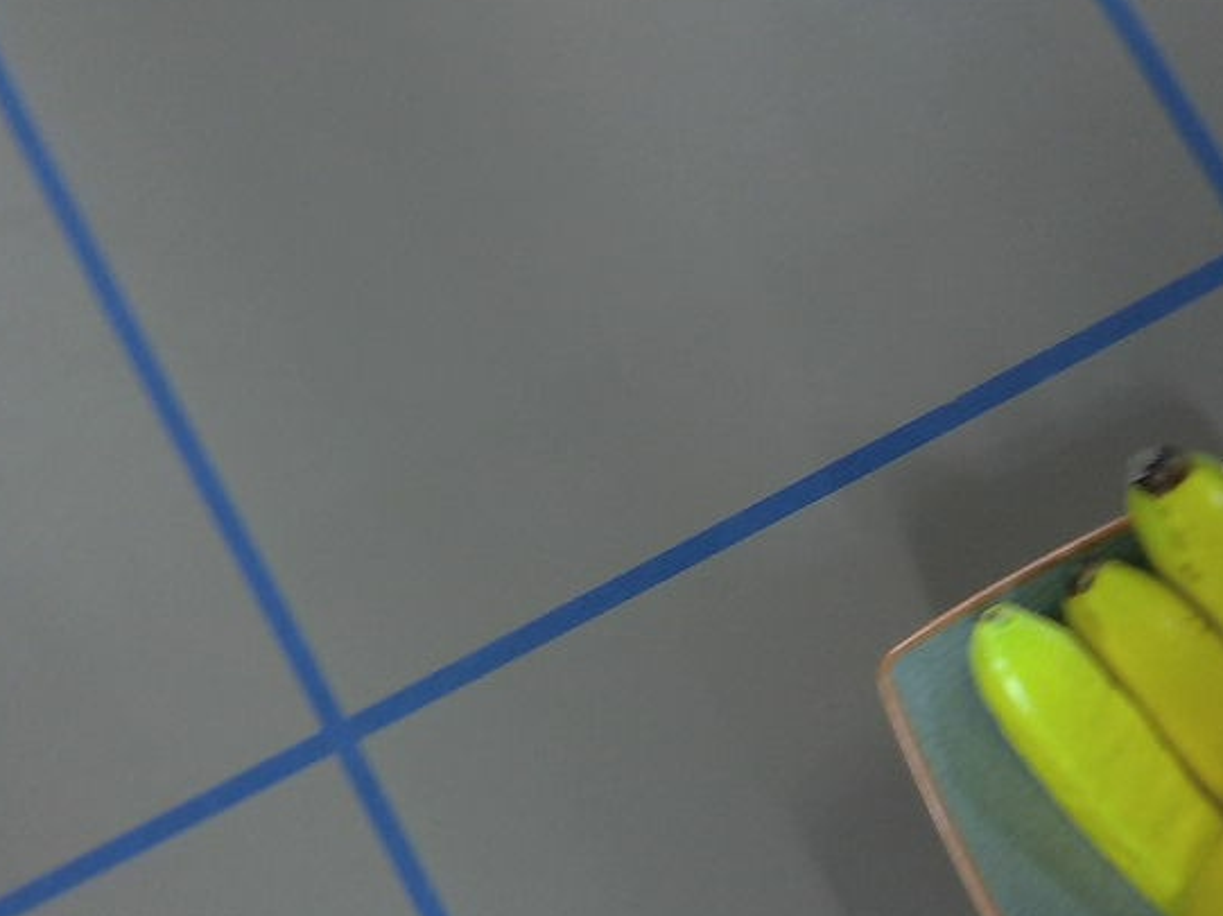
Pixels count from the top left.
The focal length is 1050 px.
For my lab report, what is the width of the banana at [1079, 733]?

roughly 37 mm

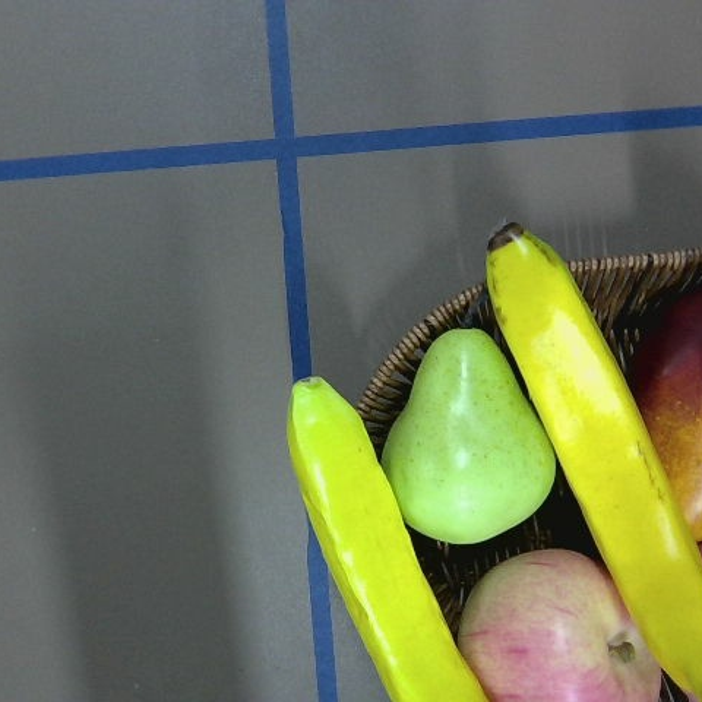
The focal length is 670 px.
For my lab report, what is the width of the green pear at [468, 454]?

roughly 68 mm

